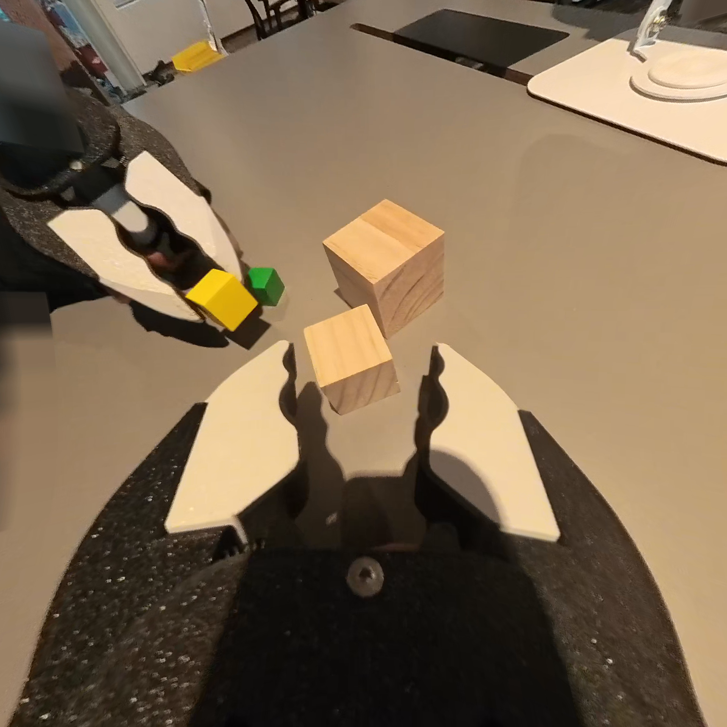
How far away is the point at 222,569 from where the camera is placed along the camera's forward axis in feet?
0.161

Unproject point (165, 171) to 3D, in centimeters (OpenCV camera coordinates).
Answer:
(-12.0, -11.6, 18.5)

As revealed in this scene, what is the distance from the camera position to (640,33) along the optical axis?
0.948ft

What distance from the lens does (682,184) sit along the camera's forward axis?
0.212m

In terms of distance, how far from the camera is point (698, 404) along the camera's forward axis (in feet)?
0.476

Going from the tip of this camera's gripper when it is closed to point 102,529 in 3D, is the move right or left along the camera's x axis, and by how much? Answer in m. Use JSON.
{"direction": "left", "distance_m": 0.049}

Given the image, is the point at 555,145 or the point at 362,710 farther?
the point at 555,145

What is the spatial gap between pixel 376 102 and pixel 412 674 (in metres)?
0.488

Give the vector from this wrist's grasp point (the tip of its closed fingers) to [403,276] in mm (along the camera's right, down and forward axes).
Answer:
(23, -37, 25)

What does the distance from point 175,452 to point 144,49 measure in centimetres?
730.3

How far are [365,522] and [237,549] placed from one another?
0.317ft

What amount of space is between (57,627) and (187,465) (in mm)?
30

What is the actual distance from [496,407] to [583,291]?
0.491 feet

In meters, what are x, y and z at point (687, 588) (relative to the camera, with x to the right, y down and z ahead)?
(0.122, 0.085, 0.115)

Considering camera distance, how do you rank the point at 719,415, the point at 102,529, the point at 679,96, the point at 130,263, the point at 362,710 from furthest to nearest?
the point at 679,96 → the point at 130,263 → the point at 719,415 → the point at 102,529 → the point at 362,710

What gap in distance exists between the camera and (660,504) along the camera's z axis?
5.10 inches

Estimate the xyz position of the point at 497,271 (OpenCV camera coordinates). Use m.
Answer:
(0.091, -0.063, 0.208)

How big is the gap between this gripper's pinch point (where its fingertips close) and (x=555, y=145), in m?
0.270

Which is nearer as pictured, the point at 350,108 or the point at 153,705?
the point at 153,705

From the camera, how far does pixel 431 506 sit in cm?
7.3

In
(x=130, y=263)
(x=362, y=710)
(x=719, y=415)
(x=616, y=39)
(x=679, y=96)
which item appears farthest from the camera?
(x=616, y=39)

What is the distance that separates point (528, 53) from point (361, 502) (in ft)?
1.678

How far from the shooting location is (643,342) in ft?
0.539

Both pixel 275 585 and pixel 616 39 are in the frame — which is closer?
pixel 275 585

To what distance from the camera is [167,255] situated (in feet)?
0.781

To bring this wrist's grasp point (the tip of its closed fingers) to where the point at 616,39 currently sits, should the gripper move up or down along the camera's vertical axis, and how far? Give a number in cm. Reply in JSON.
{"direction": "up", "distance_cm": 33.2}

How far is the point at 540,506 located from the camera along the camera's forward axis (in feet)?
0.207
